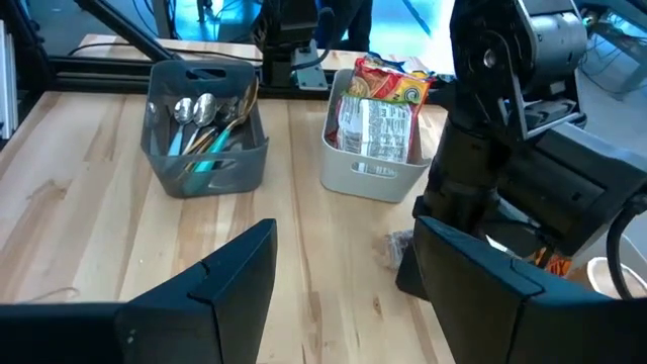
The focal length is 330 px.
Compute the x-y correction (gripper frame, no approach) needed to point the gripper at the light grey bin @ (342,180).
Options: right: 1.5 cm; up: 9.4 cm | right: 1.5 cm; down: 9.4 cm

right: 1.5 cm; down: 9.4 cm

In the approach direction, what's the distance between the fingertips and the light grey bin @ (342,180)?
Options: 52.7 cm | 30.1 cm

30.1 cm

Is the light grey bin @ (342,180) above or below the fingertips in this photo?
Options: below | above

above

